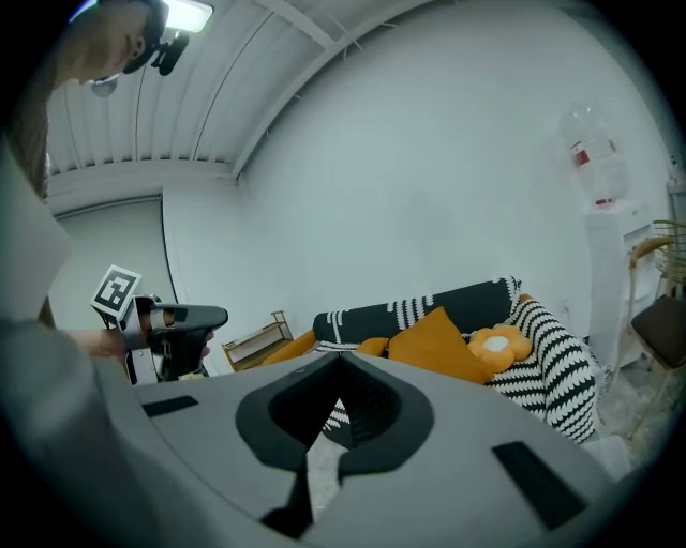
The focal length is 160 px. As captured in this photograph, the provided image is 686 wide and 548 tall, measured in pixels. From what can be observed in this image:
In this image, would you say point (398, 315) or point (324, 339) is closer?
point (398, 315)

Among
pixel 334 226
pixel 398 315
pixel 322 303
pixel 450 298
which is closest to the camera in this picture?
pixel 450 298

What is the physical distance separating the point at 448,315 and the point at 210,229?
2468 mm

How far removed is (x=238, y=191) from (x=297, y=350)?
2.312 metres

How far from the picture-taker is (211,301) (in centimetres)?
148.0

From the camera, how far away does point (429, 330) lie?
763mm

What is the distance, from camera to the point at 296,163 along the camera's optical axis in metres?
1.372

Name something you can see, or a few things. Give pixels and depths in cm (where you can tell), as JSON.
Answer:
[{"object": "flower pillow", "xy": [495, 346]}, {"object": "large pillow", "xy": [440, 344], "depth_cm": 62.9}]

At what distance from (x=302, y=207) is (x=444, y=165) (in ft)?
3.848

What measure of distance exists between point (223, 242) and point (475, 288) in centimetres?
244.1

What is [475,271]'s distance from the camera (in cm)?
76.5

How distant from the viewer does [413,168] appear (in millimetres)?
847

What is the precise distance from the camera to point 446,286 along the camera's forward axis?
87.7 centimetres

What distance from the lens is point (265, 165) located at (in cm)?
164.9

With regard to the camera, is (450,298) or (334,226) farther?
(334,226)

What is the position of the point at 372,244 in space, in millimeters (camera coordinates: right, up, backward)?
(242, 211, -1118)

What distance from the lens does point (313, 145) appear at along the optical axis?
4.002 ft

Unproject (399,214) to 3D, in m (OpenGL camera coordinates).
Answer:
(0.393, 0.386, -0.968)
